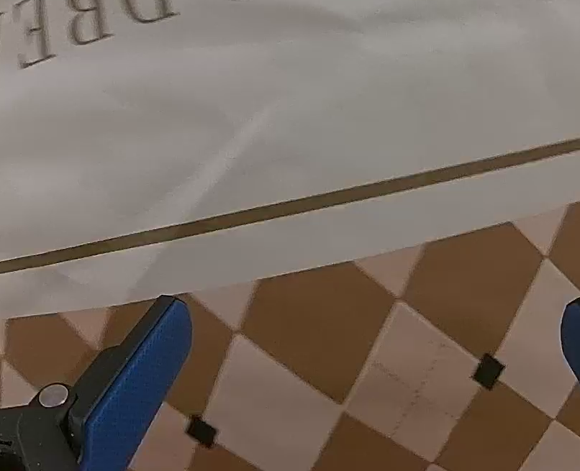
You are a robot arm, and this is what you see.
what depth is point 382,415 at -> 0.166m
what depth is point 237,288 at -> 0.157m
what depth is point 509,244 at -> 0.149m
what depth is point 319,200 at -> 0.148m
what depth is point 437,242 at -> 0.150m
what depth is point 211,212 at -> 0.151m
